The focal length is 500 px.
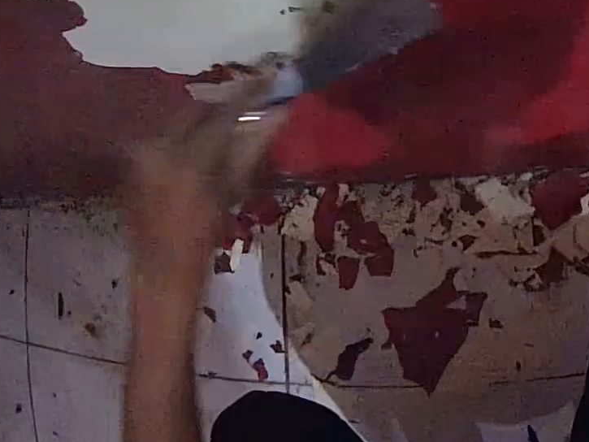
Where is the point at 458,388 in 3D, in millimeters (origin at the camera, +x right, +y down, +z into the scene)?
(228, 254, 685)

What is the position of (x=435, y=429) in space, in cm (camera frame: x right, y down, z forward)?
(19.4, 31.9, 68.8)

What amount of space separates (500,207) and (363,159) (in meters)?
0.22

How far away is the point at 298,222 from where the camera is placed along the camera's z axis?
78.6cm

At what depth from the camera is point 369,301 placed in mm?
745

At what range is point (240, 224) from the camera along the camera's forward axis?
32.03 inches

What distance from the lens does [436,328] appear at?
707mm

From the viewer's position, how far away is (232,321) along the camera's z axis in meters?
0.81

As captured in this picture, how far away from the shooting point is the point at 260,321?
2.594 ft

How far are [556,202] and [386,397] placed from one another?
391 millimetres

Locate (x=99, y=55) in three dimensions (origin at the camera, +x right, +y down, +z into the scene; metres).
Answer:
(-0.151, -0.116, 0.343)

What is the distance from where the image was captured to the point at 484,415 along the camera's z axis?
26.14 inches

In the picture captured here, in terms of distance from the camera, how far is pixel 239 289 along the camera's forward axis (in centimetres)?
80.9

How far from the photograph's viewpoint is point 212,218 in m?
0.30
